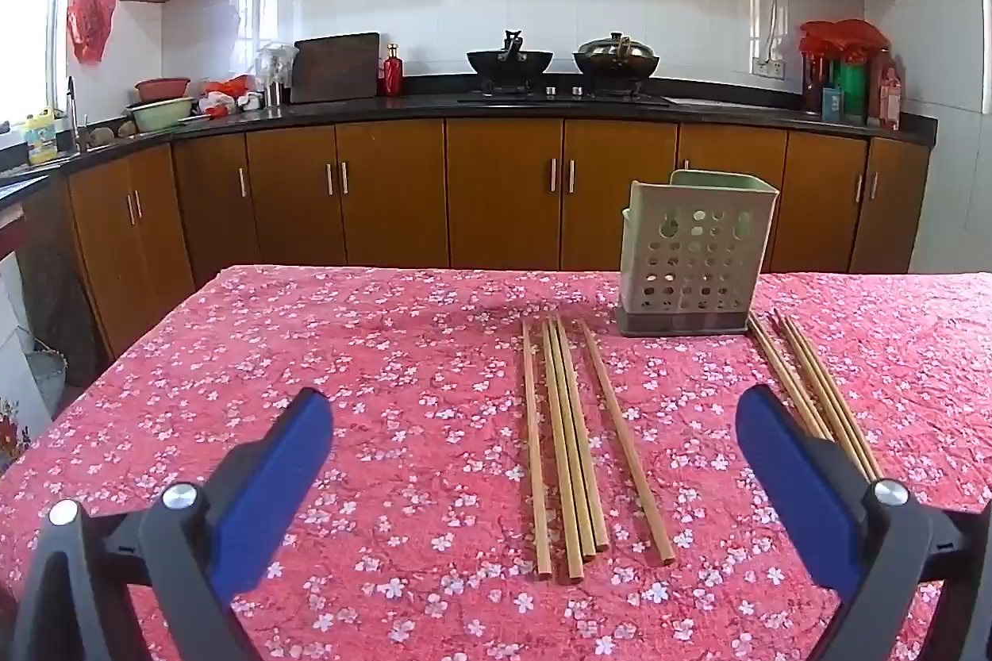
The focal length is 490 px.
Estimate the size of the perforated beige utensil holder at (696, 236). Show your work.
True size ~ 15.6 cm
Edge pixels: (692, 334), (702, 171)
Apparent size = sqrt((702 - 692)**2 + (334 - 171)**2) = 163 px
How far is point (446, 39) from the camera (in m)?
1.94
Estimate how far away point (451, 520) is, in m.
0.24
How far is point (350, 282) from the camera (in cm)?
53.0
